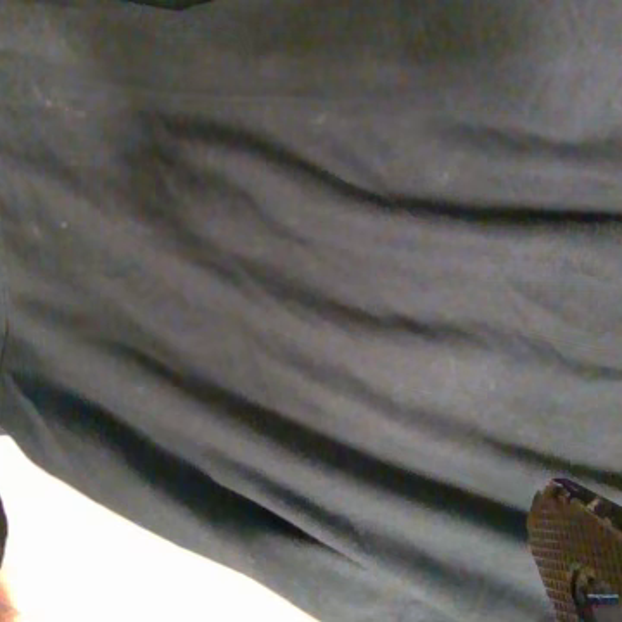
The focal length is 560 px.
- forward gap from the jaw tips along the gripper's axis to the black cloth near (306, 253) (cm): 15.2
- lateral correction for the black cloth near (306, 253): right
